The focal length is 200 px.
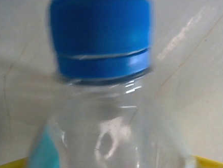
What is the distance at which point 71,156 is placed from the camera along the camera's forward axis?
0.090 metres

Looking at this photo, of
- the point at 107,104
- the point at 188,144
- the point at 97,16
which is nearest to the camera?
the point at 97,16

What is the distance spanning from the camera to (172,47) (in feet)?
0.308

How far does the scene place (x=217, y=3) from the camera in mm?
89

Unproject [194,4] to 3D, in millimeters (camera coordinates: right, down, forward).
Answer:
(36, -35, 88)

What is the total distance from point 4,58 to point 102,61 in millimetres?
44

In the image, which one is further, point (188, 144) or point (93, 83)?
point (188, 144)

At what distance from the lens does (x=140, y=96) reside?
10.0 centimetres

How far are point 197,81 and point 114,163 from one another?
58mm

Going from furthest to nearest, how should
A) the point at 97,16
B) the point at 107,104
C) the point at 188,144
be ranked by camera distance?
the point at 188,144, the point at 107,104, the point at 97,16

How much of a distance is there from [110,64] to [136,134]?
1.55 inches

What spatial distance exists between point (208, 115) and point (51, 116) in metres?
0.084

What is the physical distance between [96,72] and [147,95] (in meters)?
0.032

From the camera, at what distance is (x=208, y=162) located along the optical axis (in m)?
0.080

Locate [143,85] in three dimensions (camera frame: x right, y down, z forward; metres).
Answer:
(0.016, 0.001, 0.099)

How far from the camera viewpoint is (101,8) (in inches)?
2.92

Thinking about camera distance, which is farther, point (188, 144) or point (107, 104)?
point (188, 144)

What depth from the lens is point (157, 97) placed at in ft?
0.336

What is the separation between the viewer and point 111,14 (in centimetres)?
7.5

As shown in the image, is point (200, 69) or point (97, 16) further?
point (200, 69)

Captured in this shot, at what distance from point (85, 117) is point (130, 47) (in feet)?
0.124

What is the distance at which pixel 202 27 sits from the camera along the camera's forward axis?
0.092 metres

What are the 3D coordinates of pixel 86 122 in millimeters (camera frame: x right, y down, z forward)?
(-12, 18, 93)
